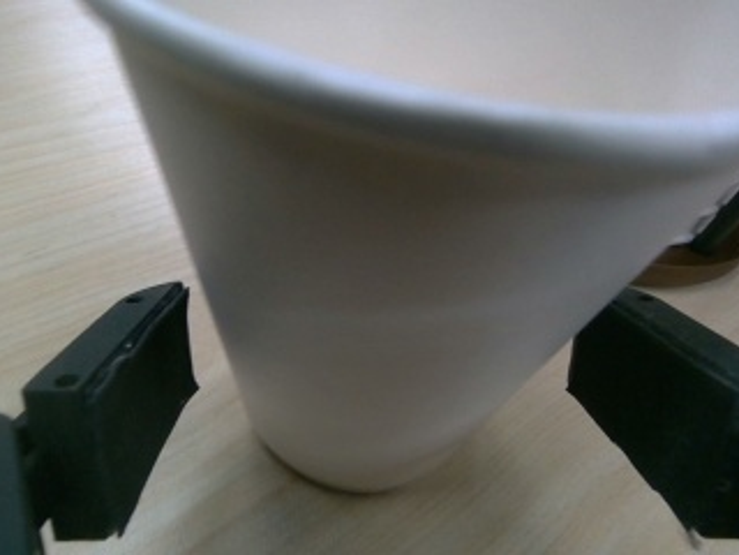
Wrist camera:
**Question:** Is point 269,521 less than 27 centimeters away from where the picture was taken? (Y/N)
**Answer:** Y

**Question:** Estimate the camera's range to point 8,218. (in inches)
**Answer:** about 6.5 inches

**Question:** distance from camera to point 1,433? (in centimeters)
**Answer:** about 5.8 centimeters

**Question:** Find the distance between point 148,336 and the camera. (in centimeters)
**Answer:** about 7.5 centimeters

